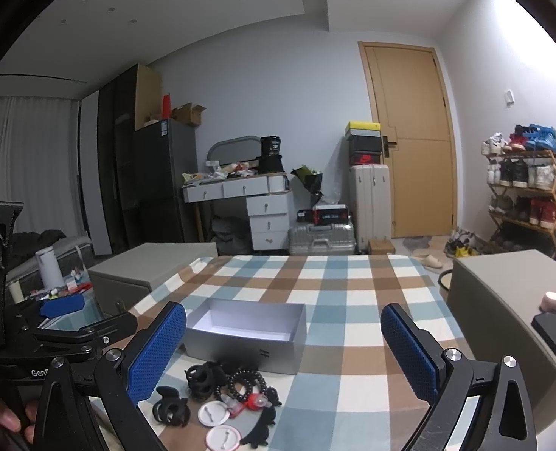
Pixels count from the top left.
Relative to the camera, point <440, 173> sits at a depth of 6.4 feet.
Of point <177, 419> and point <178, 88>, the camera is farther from point <178, 88>.
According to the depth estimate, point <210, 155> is 7.6 feet from the camera.
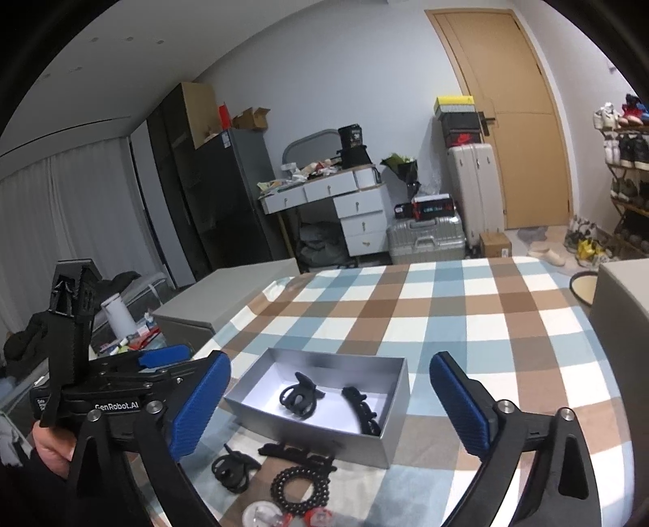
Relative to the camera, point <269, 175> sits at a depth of 7.2 feet.
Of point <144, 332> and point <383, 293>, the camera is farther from point <144, 332>.
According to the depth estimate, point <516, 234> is 5.3 feet from the camera.
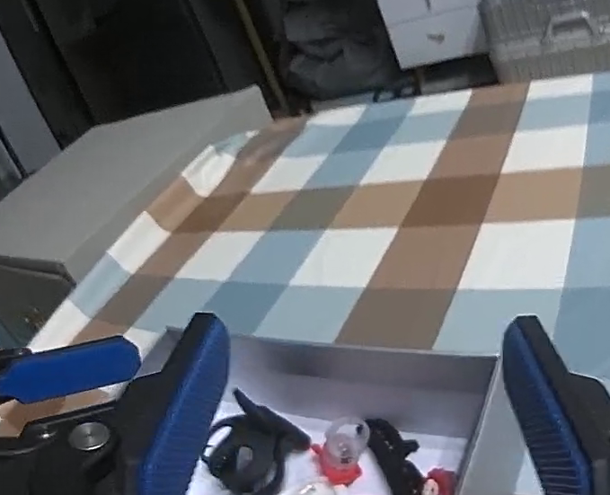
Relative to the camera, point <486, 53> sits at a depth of 5.2 feet.
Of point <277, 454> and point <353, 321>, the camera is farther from point <353, 321>.
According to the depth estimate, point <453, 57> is 5.4 feet from the camera.
